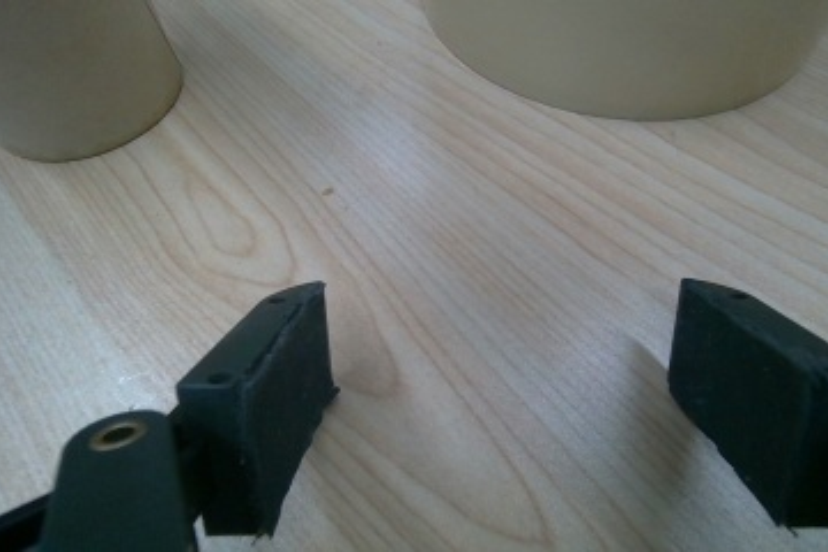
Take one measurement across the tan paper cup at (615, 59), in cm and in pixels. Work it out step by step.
Actual span ≈ 9.8 cm
Edges: (463, 59), (803, 59)
Apparent span = 803 - 463 = 340 px
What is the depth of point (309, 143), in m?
0.138
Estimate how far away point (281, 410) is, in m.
0.067
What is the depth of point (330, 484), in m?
0.095
